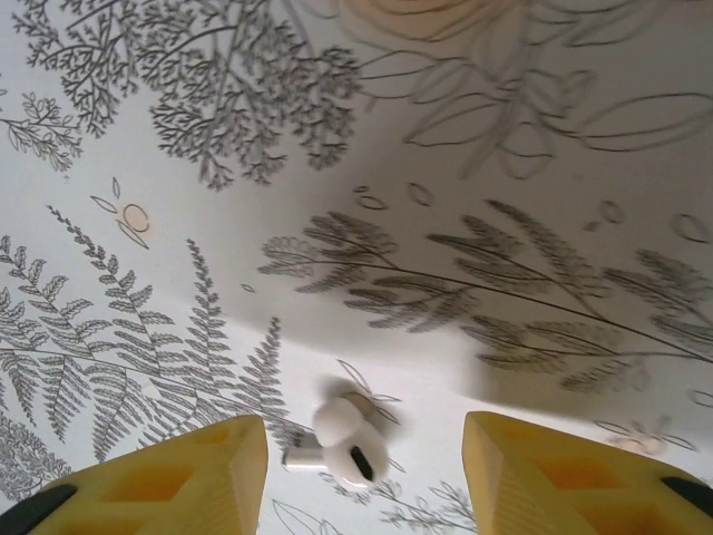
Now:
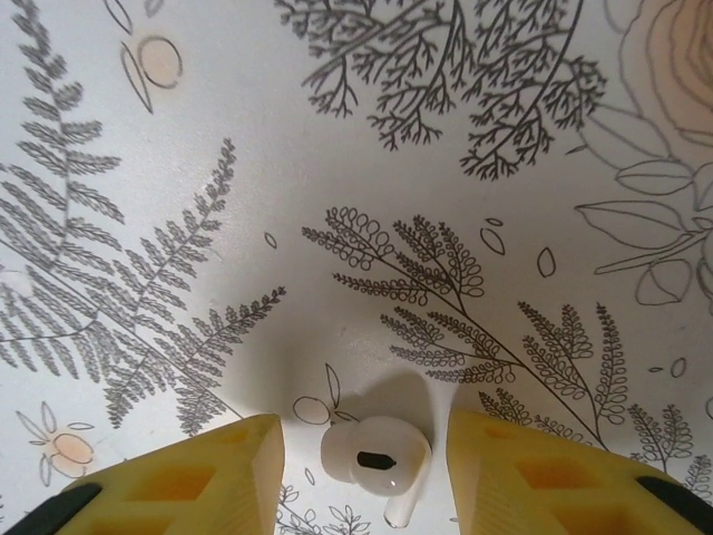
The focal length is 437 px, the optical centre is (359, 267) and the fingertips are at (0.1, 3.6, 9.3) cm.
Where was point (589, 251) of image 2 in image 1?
[443, 165]
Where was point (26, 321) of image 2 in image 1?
[168, 416]
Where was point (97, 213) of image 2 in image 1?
[159, 325]
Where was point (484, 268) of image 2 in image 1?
[381, 226]
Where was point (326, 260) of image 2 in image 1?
[284, 282]
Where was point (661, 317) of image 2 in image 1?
[549, 178]
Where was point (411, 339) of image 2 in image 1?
[377, 309]
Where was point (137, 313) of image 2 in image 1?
[214, 381]
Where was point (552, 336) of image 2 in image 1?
[476, 248]
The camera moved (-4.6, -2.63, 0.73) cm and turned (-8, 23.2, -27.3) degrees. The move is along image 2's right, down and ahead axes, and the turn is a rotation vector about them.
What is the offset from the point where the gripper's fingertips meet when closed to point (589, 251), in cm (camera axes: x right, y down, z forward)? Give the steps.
Match in image 1: (443, 165)
Lens distortion: small
With the camera's turn undone = (443, 165) rotated by (8, -23.2, 27.3) degrees = (324, 112)
Disparity in x = 324 - 589 = -265 px
Pixels from centre = 324 - 359 = -35 px
Depth = (focal length * move right - pixels from centre * move ahead) / disparity = (437 * (-4.6) - (-35) * 0.73) / (-265) = (-2010.2 - (-25.55)) / (-265) = -1984.65 / (-265) = 7.5 cm
Right of the camera = (x - centre x) * depth / focal length = (589 - 359) * 7.5 / 437 = 3.9 cm
Down from the camera = (y - centre y) * depth / focal length = (251 - 267) * 7.5 / 437 = -0.3 cm
From the fingertips = (right, down, depth) - fingertips = (3.9, -0.3, 7.5) - (0.1, 3.6, 9.3) = (3.8, -3.9, -1.8) cm
Is that point where the fingertips would close? no
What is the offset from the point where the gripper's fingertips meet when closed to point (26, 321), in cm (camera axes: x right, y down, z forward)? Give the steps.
Match in image 1: (168, 416)
Lens distortion: small
With the camera's turn undone = (168, 416) rotated by (8, -23.2, 27.3) degrees = (-146, 205)
Disparity in x = -146 - 26 = -172 px
Pixels from centre = -146 - 359 = -505 px
Depth = (focal length * move right - pixels from centre * move ahead) / disparity = (437 * (-4.6) - (-505) * 0.73) / (-172) = (-2010.2 - (-368.65)) / (-172) = -1641.55 / (-172) = 9.5 cm
Right of the camera = (x - centre x) * depth / focal length = (26 - 359) * 9.5 / 437 = -7.2 cm
Down from the camera = (y - centre y) * depth / focal length = (321 - 267) * 9.5 / 437 = 1.2 cm
From the fingertips = (right, down, depth) - fingertips = (-7.2, 1.2, 9.5) - (0.1, 3.6, 9.3) = (-7.3, -2.4, 0.2) cm
Is that point where the fingertips would close? no
